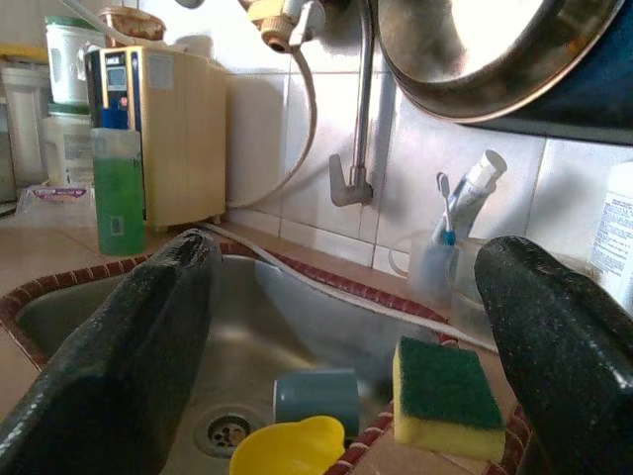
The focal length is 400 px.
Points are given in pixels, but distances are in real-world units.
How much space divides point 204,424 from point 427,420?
33.7 cm

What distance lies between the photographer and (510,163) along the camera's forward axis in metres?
0.465

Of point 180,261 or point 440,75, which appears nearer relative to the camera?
point 180,261

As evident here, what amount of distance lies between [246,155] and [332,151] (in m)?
0.196

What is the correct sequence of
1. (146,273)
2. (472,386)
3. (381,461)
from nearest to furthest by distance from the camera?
(146,273) → (381,461) → (472,386)

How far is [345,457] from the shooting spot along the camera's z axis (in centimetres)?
26.5

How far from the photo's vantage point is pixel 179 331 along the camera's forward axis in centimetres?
7.3

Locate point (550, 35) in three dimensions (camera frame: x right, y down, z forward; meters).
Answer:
(0.205, -0.177, 0.349)

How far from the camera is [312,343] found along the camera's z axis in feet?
1.901

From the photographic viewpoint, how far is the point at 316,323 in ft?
1.863

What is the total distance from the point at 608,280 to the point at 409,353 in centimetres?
19.0

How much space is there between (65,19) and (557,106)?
33.70 inches

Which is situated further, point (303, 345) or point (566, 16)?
point (303, 345)

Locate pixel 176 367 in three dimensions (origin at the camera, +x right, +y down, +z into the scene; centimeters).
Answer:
(-2.6, 2.4, 7.2)

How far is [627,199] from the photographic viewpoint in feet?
1.122

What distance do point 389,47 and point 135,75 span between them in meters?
0.377

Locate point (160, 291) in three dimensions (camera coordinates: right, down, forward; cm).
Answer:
(-2.8, 1.0, 7.0)

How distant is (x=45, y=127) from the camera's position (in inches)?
31.77

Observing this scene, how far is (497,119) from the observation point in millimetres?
435

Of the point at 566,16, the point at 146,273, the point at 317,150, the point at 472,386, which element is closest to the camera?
the point at 146,273

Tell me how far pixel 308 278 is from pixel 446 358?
0.863 feet

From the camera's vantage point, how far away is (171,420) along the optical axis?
0.071 m

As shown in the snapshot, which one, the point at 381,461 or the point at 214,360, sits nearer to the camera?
the point at 381,461
